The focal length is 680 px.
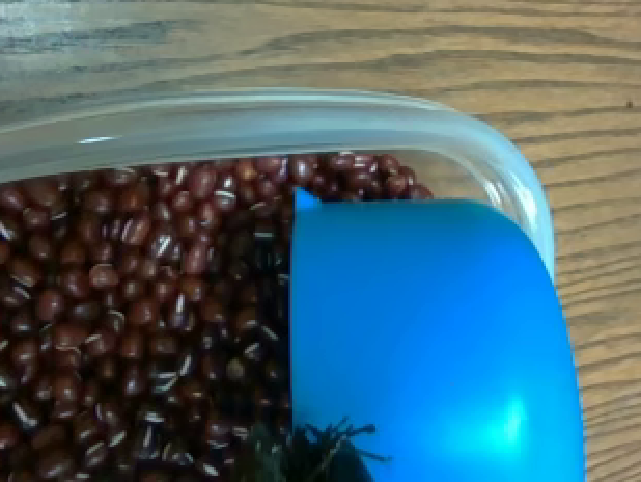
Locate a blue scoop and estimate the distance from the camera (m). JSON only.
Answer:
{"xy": [436, 383], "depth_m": 0.103}

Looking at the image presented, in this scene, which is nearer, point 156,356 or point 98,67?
point 156,356

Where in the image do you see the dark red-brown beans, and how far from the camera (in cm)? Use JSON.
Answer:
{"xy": [73, 354], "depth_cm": 14.6}

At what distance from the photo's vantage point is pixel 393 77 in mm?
224

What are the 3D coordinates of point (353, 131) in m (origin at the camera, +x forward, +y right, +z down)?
(0.151, 0.007, -0.025)

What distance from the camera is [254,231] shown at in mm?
167

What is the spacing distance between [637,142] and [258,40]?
6.88 inches

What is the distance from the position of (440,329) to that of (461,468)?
0.02m

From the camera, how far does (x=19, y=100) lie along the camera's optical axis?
17.5cm

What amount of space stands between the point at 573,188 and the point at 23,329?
8.40 inches

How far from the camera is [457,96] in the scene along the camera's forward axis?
0.778ft

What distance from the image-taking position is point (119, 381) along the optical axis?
0.490ft

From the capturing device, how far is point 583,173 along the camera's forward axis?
0.893ft

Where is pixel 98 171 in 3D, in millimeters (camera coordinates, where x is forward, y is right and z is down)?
(150, -50, -16)

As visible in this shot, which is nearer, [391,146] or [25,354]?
[25,354]

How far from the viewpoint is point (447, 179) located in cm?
17.6

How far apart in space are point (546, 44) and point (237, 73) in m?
0.12

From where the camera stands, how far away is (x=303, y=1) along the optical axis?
20.5 centimetres

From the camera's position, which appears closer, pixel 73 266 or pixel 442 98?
pixel 73 266
